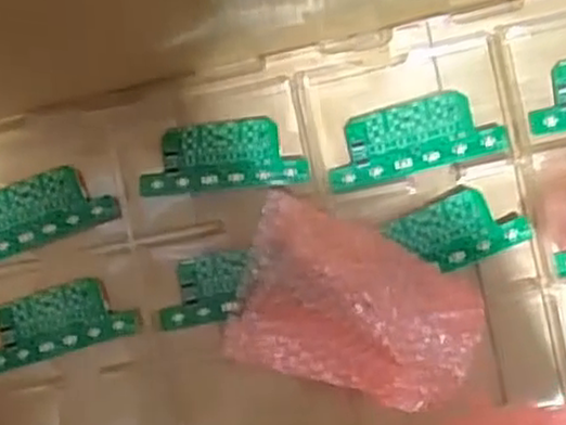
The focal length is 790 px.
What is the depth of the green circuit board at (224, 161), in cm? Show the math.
Endpoints: (139, 178), (308, 164)
Real size ≈ 13.7 cm
Apparent size = √((308 − 139)² + (178 − 164)²) = 170 px
Distance from the camera = focal length × real size ÷ apparent size = 790 × 13.7 ÷ 170 = 63.7 cm
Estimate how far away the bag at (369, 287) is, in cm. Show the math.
Endpoints: (249, 268), (480, 341)
Real size ≈ 17.9 cm
Apparent size = √((480 − 249)² + (341 − 268)²) = 242 px
Distance from the camera = focal length × real size ÷ apparent size = 790 × 17.9 ÷ 242 = 58.4 cm
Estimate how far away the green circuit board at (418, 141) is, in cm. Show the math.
Endpoints: (327, 179), (507, 130)
Real size ≈ 14.6 cm
Apparent size = √((507 − 327)² + (179 − 130)²) = 187 px
Distance from the camera = focal length × real size ÷ apparent size = 790 × 14.6 ÷ 187 = 61.7 cm
